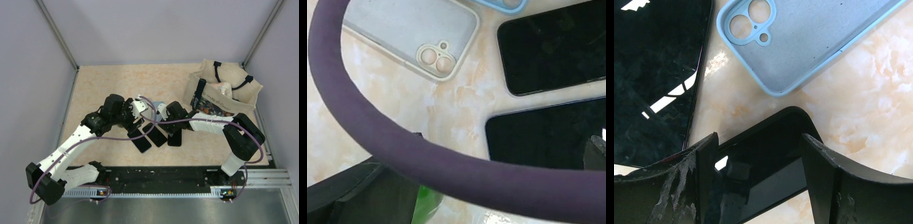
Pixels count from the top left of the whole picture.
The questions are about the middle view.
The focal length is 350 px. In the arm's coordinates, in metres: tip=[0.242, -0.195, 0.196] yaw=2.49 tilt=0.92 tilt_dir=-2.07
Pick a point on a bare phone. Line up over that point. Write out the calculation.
Bare phone: pixel (566, 131)
Where the gripper would land: (501, 145)
Offset right in the image ≈ 0.022 m
Offset up in the image ≈ -0.003 m
Image right, in the arm's axes = (cos(yaw), sin(yaw)) = (cos(2.49), sin(2.49)) = (-0.795, 0.606)
Image up, in the arm's axes = (-sin(yaw), cos(yaw)) = (-0.606, -0.795)
Move = offset right · image right + offset up · image up = 0.022 · (-0.795, 0.606) + (-0.003) · (-0.606, -0.795) = (-0.016, 0.016) m
New position = tip + move = (0.242, -0.195) + (-0.016, 0.016) = (0.226, -0.179) m
Length of the move = √((-0.016)² + 0.016²) = 0.023 m
Lined up to begin with (within 0.02 m)? 0.023 ≥ 0.02, so no
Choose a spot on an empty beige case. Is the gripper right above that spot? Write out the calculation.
Empty beige case: pixel (401, 17)
Where the gripper would land: (501, 145)
Offset right in the image ≈ -0.136 m
Offset up in the image ≈ 0.110 m
Image right, in the arm's axes = (cos(yaw), sin(yaw)) = (cos(2.49), sin(2.49)) = (-0.795, 0.606)
Image up, in the arm's axes = (-sin(yaw), cos(yaw)) = (-0.606, -0.795)
Move = offset right · image right + offset up · image up = -0.136 · (-0.795, 0.606) + 0.110 · (-0.606, -0.795) = (0.041, -0.170) m
New position = tip + move = (0.242, -0.195) + (0.041, -0.170) = (0.283, -0.365) m
Length of the move = √(0.041² + (-0.170)²) = 0.175 m
Lined up (within 0.02 m)? 0.175 ≥ 0.02, so no
